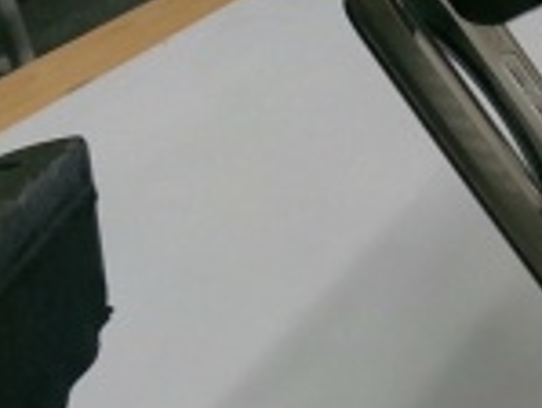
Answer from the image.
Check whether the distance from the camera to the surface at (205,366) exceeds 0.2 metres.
Yes.
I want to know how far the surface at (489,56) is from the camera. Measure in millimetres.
Estimated at 209 millimetres.
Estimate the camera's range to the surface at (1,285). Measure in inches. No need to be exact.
Maybe 3 inches.
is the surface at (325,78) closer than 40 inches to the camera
Yes.
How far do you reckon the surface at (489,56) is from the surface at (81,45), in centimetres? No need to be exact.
About 44 centimetres, straight-line.
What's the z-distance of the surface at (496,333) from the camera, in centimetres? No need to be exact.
I'd estimate 30 centimetres.
